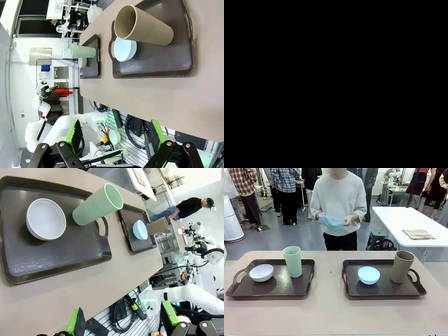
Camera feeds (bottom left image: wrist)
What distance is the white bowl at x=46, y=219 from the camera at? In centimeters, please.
38.7cm
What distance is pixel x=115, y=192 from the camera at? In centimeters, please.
44.9cm
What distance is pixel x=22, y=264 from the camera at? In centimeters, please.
31.0cm
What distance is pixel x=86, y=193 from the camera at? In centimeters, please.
59.6cm
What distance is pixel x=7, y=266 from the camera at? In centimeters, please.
27.3cm
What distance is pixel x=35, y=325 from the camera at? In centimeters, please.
29.7cm
